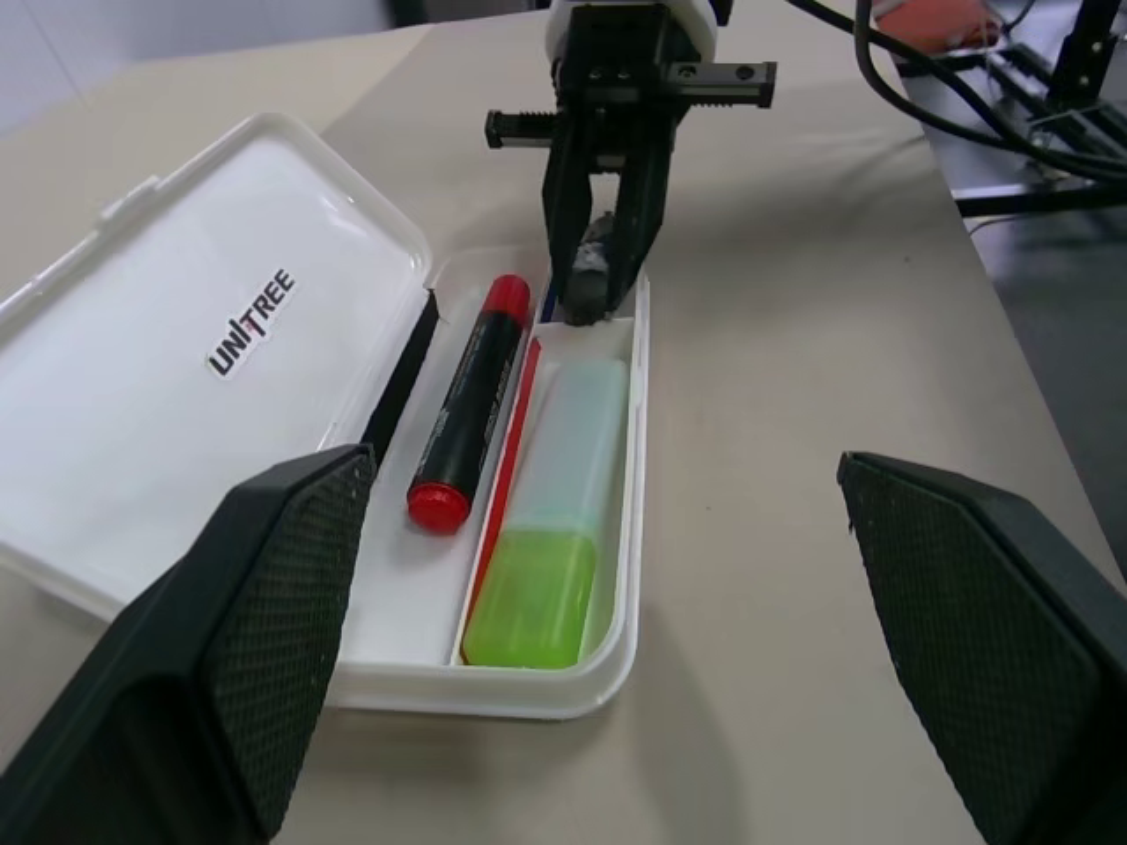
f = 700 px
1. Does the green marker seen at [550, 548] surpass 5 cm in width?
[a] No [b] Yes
a
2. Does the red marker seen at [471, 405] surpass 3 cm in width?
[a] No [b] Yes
a
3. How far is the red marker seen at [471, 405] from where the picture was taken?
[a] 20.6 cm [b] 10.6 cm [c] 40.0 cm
a
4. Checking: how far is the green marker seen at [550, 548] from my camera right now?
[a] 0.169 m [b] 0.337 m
a
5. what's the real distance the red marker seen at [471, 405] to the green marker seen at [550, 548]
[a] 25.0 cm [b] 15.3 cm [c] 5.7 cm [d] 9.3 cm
c
